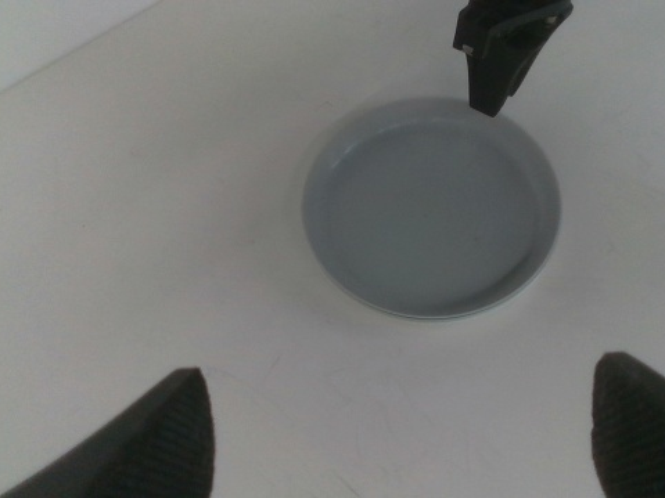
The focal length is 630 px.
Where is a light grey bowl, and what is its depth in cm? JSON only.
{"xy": [431, 191], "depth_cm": 49.1}
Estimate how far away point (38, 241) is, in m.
0.486
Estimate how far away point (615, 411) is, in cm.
10.7
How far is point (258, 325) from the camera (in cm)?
44.2
